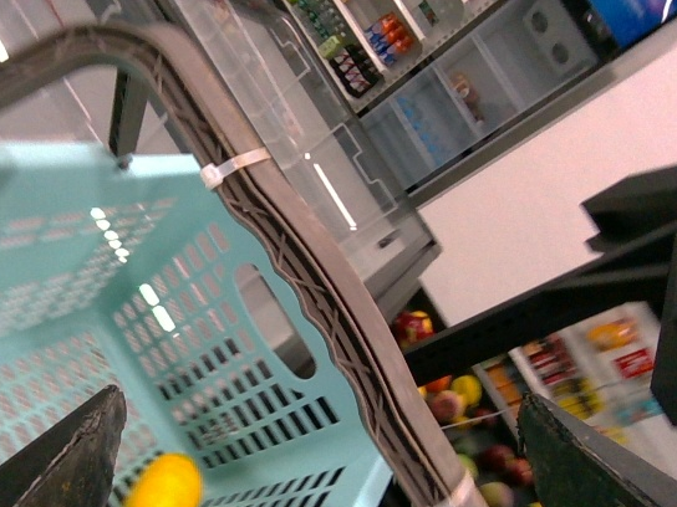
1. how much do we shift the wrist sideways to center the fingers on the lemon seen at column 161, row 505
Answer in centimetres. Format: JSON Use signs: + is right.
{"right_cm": -10}
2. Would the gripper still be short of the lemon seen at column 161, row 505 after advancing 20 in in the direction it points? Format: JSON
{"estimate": false}
